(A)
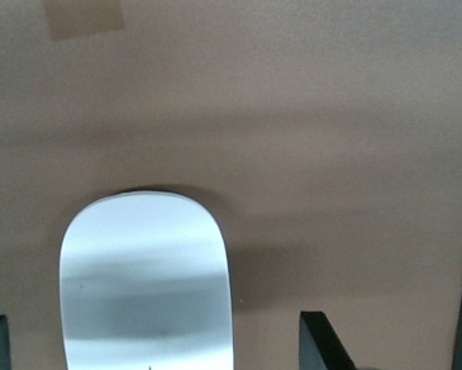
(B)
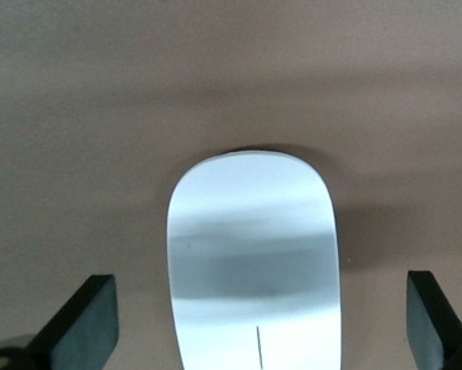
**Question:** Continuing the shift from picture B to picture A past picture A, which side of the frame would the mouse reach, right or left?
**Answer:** Left.

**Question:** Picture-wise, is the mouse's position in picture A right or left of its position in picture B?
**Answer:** Left.

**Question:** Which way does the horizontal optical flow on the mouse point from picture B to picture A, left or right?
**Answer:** Left.

